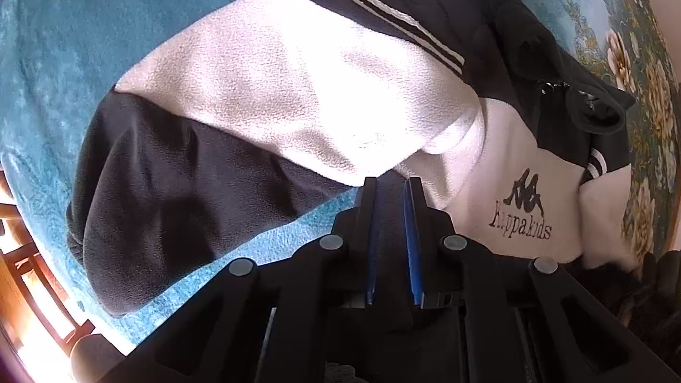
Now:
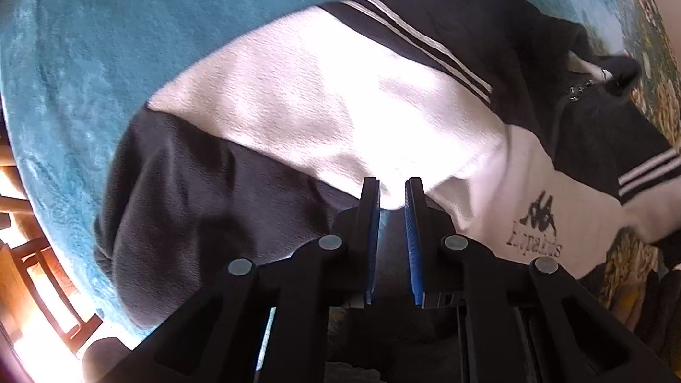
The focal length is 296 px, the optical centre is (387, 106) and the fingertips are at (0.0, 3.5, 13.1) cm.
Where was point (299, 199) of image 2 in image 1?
[261, 177]
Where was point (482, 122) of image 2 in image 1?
[455, 94]
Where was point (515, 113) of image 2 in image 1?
[491, 87]
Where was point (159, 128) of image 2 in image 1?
[124, 109]
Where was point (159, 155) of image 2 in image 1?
[125, 136]
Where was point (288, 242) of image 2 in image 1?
[250, 222]
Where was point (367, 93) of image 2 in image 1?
[331, 66]
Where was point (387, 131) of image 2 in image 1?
[353, 105]
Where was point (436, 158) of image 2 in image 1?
[405, 132]
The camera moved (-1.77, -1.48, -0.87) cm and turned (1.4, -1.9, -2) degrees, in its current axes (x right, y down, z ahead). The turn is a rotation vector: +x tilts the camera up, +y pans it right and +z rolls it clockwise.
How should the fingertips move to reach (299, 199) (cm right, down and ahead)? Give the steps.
Match in image 1: (261, 177)
Lens distortion: too large to triangulate
Depth by eye ≈ 18.7 cm
Right of the camera ≈ -6.0 cm
Down from the camera ≈ 6.3 cm
From the fingertips = (right, down, depth) - fingertips = (-6.0, 6.3, 18.7) - (0.0, 3.5, 13.1) = (-6.0, 2.8, 5.6) cm
Would closing now pinch that exact spot? no
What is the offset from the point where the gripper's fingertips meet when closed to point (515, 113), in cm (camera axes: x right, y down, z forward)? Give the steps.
Match in image 1: (491, 87)
Lens distortion: too large to triangulate
Depth by eye ≈ 26.4 cm
Right of the camera ≈ 12.3 cm
Down from the camera ≈ 0.7 cm
From the fingertips = (right, down, depth) - fingertips = (12.3, 0.7, 26.4) - (0.0, 3.5, 13.1) = (12.3, -2.8, 13.3) cm
Would closing now pinch that exact spot? no
